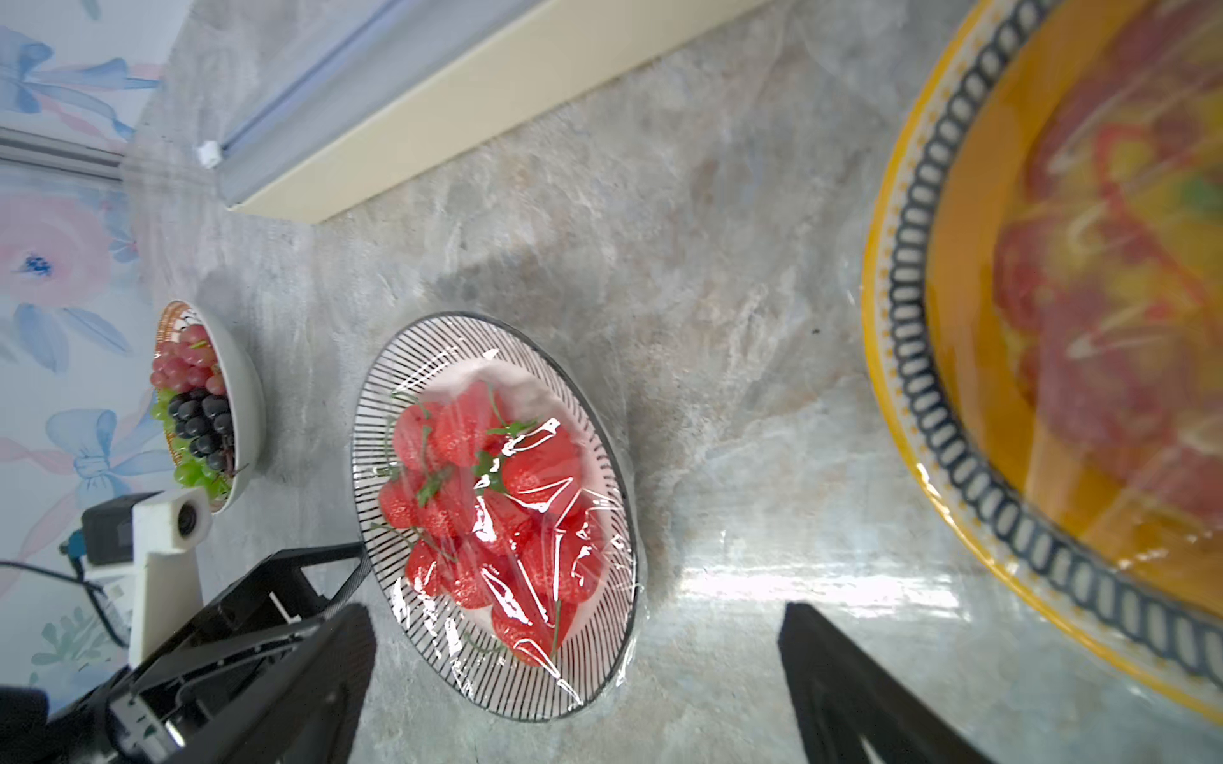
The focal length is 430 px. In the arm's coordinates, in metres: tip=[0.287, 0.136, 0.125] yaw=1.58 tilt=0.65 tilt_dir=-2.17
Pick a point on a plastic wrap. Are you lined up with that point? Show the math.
Plastic wrap: at (494, 505)
Spot straight below the gripper: (725, 479)
Gap right in the picture ≈ -0.103 m
Gap up in the picture ≈ -0.020 m
Picture right, in the arm's axes = (cos(yaw), sin(yaw)) = (cos(1.58), sin(1.58)) = (-0.009, 1.000)
Picture up, in the arm's axes = (-sin(yaw), cos(yaw)) = (-1.000, -0.009)
Move = gap right × picture right + gap up × picture up = -0.103 × (-0.009, 1.000) + (-0.020) × (-1.000, -0.009) = (0.021, -0.103) m
Target = tip + move = (0.287, 0.136) + (0.021, -0.103) = (0.308, 0.033) m
Distance to move = √(0.021² + (-0.103)²) = 0.105 m
Lined up (within 0.02 m)? 0.105 ≥ 0.02, so no
